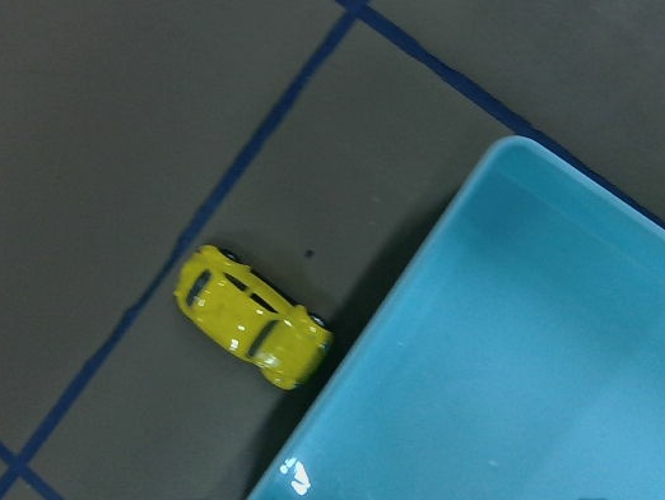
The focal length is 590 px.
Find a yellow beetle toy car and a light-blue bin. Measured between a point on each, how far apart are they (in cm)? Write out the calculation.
Yellow beetle toy car: pixel (265, 328), depth ≈ 35.8 cm
Light-blue bin: pixel (552, 353), depth ≈ 36.6 cm
Offset across the image ≈ 17.8 cm
Depth offset = 36.6 − 35.8 = 0.8 cm
Straight-line distance = √(offset across the image² + depth offset²) = √(17.8² + 0.8²) = 17.8 cm
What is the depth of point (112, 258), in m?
0.419
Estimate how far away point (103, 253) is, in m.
0.420
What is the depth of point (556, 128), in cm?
36.8
